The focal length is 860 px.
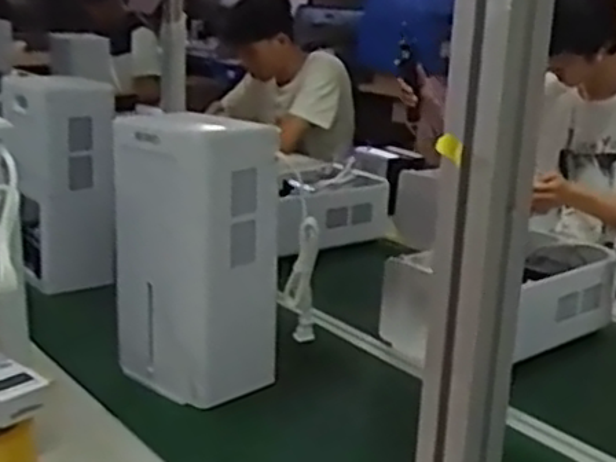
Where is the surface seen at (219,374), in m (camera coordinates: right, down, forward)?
(-0.119, 0.192, 1.158)

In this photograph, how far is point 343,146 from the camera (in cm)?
294.8

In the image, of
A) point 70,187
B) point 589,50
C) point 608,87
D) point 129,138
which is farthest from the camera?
point 608,87

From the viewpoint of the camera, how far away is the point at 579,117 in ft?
6.805

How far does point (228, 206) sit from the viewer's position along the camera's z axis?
43.61 inches

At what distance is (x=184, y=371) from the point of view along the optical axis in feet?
3.830

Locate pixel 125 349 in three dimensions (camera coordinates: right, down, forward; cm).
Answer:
(-24.9, 16.2, 118.4)

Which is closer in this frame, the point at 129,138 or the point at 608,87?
the point at 129,138

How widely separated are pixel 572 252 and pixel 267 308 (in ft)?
1.832

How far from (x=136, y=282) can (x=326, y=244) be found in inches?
28.37

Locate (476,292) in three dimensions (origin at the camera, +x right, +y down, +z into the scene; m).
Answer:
(0.104, 0.038, 0.534)

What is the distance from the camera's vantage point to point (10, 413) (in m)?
0.875

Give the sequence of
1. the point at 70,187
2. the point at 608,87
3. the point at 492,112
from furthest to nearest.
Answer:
the point at 608,87 > the point at 70,187 > the point at 492,112

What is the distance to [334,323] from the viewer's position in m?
1.360

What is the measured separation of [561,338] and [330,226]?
0.623m

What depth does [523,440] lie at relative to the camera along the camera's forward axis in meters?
1.041

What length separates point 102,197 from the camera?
1569 mm

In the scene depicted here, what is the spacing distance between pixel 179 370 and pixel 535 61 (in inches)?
31.32

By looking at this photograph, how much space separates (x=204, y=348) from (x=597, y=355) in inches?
24.54

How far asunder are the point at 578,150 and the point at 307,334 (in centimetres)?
118.5

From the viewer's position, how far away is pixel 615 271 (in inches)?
56.00

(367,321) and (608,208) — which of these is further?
(608,208)

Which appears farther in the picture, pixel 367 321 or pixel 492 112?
pixel 367 321
